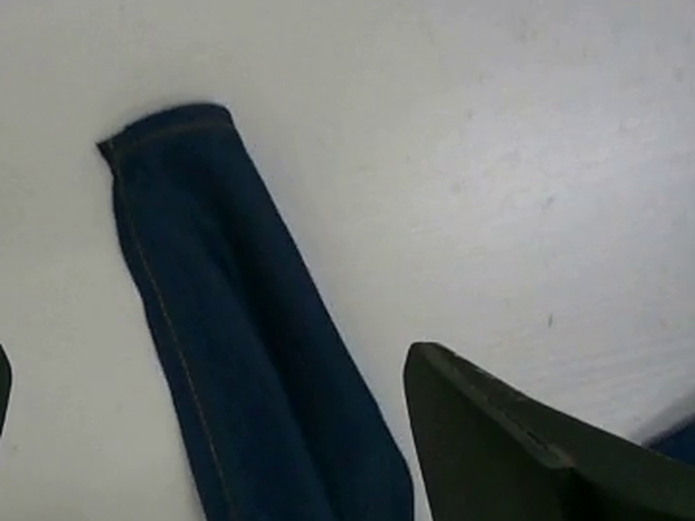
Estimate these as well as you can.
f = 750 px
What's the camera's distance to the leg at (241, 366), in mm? Estimated at 379 millimetres.
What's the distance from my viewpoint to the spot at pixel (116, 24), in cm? Approximately 40.6 centimetres.
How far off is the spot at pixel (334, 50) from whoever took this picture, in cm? About 41.3 centimetres from the camera.
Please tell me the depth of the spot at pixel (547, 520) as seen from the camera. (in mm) About 87 millimetres.
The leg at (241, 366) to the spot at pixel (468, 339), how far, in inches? Estimated: 4.6 inches.
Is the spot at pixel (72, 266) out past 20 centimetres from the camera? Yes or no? yes
